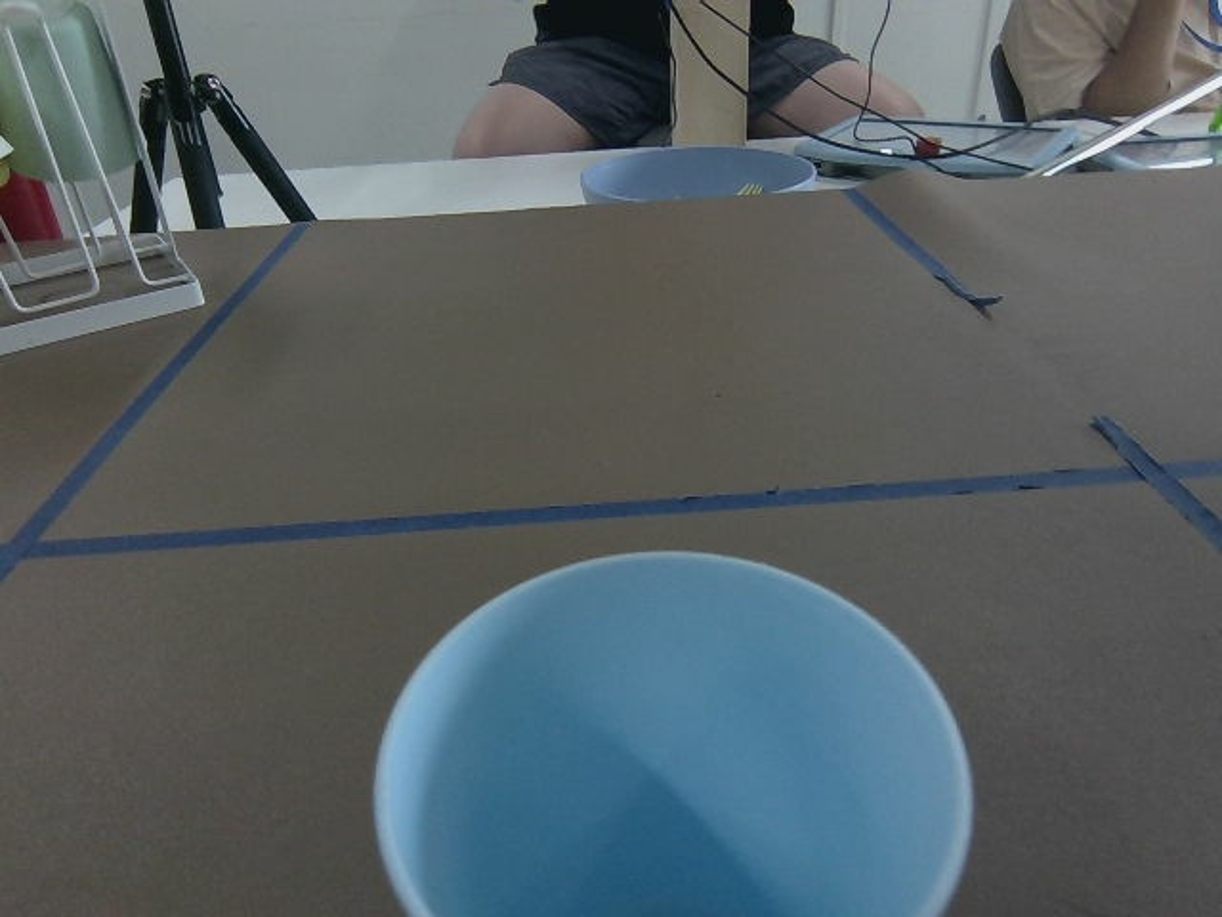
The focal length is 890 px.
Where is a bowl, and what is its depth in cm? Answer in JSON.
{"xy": [673, 730], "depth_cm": 15.9}
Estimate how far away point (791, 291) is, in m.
0.482
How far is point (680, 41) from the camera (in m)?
1.131
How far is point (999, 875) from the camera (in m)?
0.188
